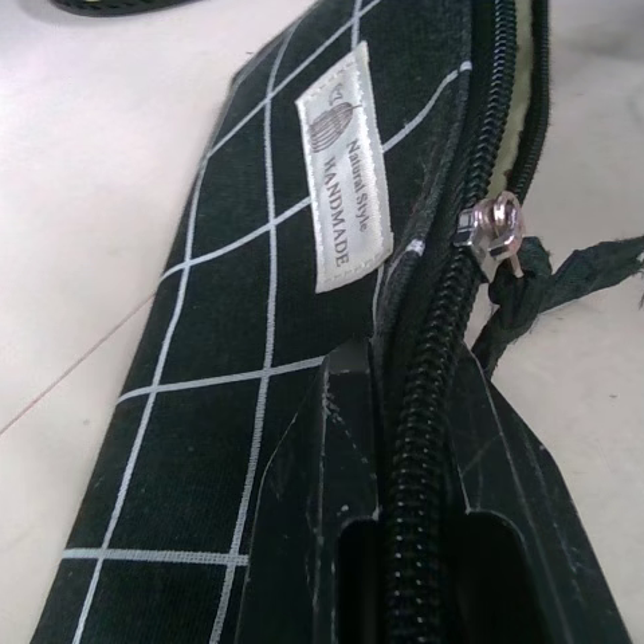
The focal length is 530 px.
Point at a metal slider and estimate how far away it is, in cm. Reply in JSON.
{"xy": [491, 228], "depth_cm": 7.4}
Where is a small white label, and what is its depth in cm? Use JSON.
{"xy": [342, 146], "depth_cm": 13.0}
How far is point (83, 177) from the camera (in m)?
0.226
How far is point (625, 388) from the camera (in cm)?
11.8
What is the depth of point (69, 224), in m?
0.209
